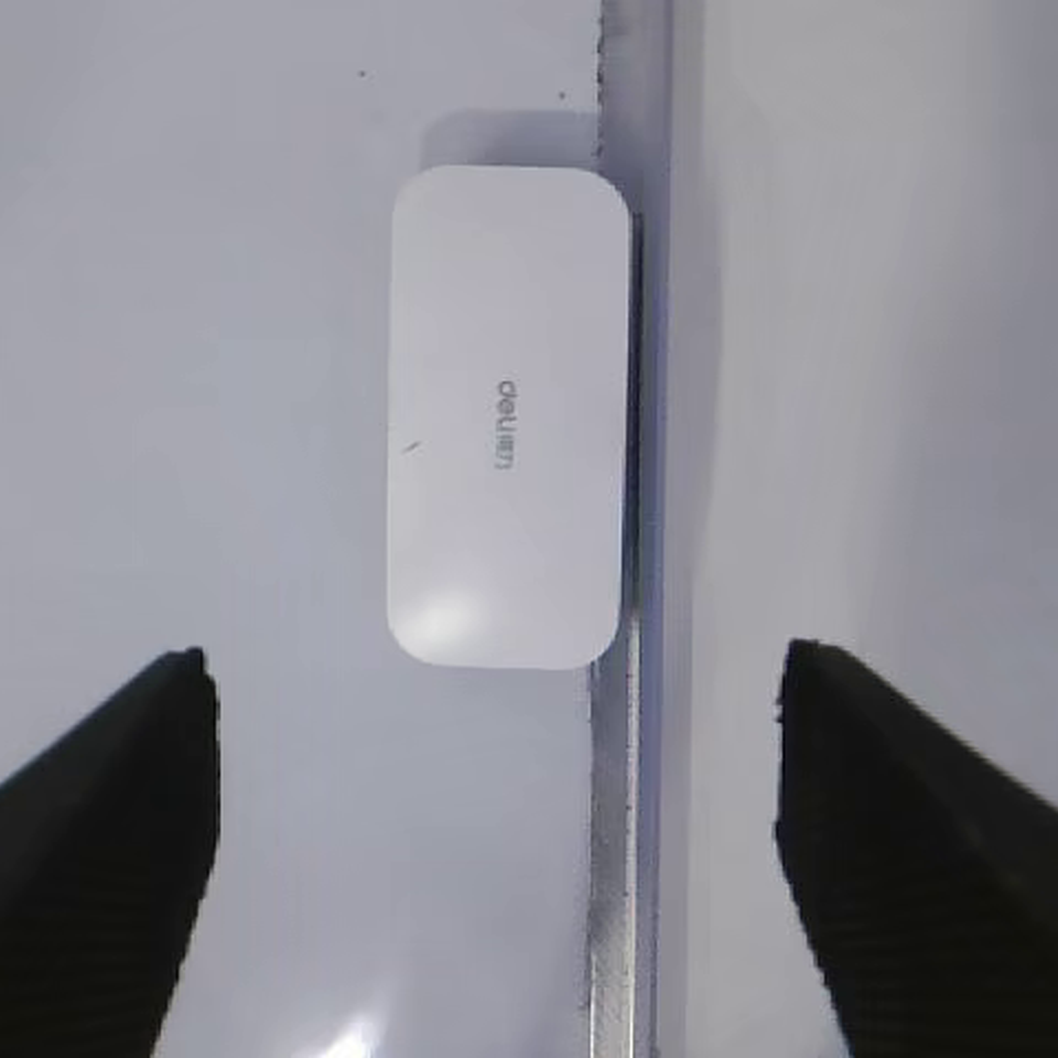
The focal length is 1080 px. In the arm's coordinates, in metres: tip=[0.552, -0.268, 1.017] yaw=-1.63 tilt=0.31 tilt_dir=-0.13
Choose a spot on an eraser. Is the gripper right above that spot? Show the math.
Eraser: pixel (508, 417)
Where the gripper would land: (470, 513)
Error right in the picture ≈ 0.010 m
Error up in the picture ≈ 0.026 m
Picture right, in the arm's axes = (cos(yaw), sin(yaw)) = (cos(-1.63), sin(-1.63)) = (-0.059, -0.998)
Picture up, in the arm's axes = (-sin(yaw), cos(yaw)) = (0.998, -0.059)
Move = error right × picture right + error up × picture up = 0.010 × (-0.059, -0.998) + 0.026 × (0.998, -0.059) = (0.025, -0.012) m
Goal = tip + move = (0.552, -0.268) + (0.025, -0.012) = (0.577, -0.280) m
Distance to move = √(0.025² + (-0.012)²) = 0.028 m
Lined up (within 0.02 m)? 0.028 ≥ 0.02, so no
